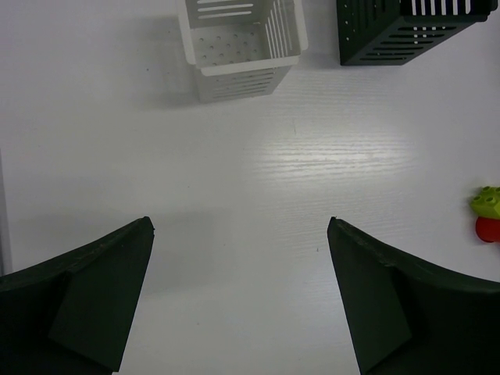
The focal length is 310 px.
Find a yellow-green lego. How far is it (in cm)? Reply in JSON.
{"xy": [485, 205], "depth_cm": 33.5}
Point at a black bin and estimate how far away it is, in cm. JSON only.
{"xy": [380, 31], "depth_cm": 24.7}
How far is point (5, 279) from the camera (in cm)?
7.8
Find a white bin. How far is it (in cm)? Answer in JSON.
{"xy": [242, 43], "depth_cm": 30.8}
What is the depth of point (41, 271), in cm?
8.4
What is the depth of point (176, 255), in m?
0.31
